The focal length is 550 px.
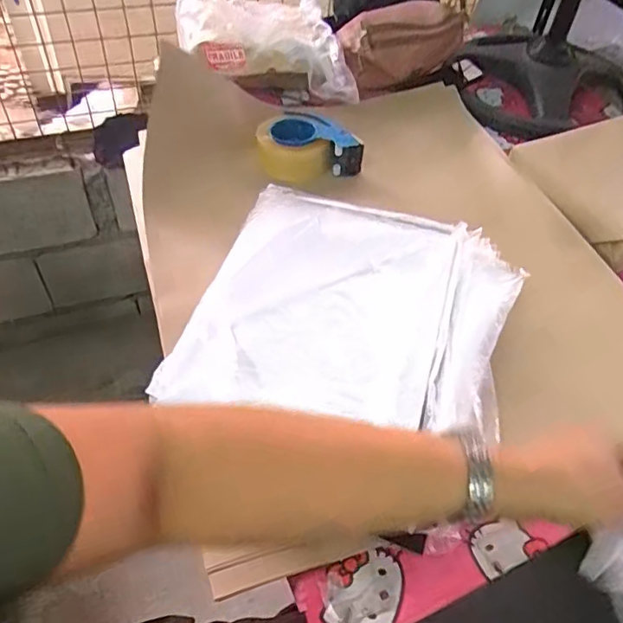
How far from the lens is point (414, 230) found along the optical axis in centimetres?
74.9

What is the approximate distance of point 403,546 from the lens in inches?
21.18

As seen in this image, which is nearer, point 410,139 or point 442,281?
point 442,281

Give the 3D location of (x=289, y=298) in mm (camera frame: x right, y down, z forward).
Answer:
(-26, -15, 650)

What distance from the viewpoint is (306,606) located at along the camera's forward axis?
1.631 ft

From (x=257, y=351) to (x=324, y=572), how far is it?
0.233m

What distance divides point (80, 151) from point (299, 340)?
2.782 feet

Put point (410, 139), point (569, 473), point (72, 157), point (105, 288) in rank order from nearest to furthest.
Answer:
point (569, 473) < point (410, 139) < point (72, 157) < point (105, 288)

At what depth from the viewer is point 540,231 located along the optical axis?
81.9cm

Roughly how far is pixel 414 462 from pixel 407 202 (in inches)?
25.77

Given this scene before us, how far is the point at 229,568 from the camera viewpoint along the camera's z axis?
51.4cm

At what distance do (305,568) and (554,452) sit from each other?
10.99 inches

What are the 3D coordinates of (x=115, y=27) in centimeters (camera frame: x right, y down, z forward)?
(-38.2, -55.3, 107.2)

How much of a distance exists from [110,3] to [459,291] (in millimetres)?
879

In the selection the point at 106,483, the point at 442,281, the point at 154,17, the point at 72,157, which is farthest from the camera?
the point at 72,157

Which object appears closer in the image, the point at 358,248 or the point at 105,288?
the point at 358,248

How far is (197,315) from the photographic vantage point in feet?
1.995

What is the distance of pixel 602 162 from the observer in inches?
38.06

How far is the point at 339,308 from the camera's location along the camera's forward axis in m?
0.656

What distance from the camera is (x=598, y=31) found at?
1.406m

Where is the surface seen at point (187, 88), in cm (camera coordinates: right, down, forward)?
(-20.6, -37.0, 91.5)

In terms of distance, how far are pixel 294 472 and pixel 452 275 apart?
0.445m

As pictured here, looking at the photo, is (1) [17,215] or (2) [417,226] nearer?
(2) [417,226]
